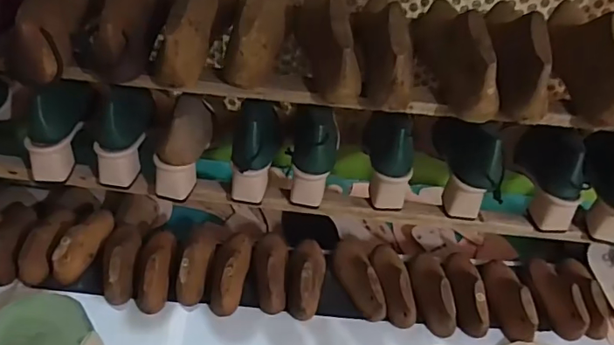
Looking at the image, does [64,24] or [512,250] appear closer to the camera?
[64,24]

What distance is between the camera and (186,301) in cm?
70.4

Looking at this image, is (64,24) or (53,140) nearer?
(64,24)

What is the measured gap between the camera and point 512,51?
590 mm

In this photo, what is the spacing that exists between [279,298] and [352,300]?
0.351 ft

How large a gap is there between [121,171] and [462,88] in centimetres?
46.1

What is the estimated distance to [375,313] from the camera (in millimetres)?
691

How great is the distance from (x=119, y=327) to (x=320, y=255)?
304 mm

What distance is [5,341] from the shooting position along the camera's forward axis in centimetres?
59.5

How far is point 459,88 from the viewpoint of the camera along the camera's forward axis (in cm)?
57.7

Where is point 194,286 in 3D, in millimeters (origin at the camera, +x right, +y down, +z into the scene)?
(-160, 162, 711)

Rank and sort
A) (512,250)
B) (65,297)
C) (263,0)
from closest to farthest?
1. (263,0)
2. (65,297)
3. (512,250)

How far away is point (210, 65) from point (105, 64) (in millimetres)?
120

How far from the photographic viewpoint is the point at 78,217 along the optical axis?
0.79 metres

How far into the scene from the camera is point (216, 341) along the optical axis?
2.225ft

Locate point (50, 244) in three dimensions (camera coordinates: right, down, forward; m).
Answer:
(-0.373, 0.105, 0.724)

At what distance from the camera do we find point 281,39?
64.7 cm

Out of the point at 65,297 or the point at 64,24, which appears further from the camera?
the point at 65,297

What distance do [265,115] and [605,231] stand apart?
1.642 feet

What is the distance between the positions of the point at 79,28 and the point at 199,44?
0.475 feet

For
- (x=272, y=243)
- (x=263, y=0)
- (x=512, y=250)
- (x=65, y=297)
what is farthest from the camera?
(x=512, y=250)

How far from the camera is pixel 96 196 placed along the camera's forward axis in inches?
36.68

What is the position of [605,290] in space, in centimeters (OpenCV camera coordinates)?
(44.6, 17.6, 76.5)
